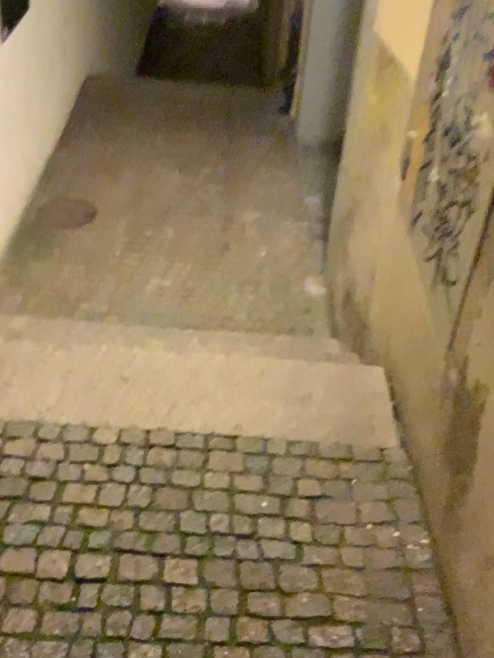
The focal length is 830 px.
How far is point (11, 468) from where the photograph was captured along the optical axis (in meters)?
1.81

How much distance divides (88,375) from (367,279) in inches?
40.2

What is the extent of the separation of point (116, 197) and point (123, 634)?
302 centimetres

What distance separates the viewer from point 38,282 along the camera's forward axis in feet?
11.3

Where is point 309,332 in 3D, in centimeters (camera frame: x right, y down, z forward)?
(24, 2, 325)

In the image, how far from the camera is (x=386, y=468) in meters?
1.90

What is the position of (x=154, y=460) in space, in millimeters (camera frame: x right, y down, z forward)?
(-211, 301, 1878)

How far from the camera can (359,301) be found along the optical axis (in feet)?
9.13

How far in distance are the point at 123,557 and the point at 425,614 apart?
0.59m

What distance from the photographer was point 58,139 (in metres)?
4.66

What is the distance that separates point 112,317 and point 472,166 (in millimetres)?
1929

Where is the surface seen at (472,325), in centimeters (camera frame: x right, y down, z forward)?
(42, -1, 154)

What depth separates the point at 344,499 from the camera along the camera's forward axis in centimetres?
181

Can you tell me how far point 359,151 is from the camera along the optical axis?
2.92 meters

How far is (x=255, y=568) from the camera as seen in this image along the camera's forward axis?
162cm

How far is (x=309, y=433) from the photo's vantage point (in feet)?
6.54

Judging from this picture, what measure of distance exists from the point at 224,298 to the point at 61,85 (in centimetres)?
200
